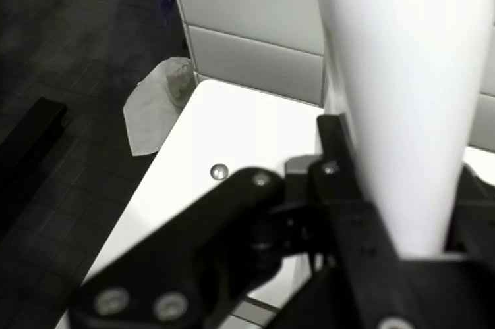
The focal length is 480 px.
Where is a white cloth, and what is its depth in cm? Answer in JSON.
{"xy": [158, 99], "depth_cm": 104.8}
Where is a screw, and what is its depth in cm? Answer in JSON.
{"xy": [173, 303], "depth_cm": 8.5}
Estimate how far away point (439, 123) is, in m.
0.108
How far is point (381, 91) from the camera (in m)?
0.108
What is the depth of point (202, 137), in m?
0.417
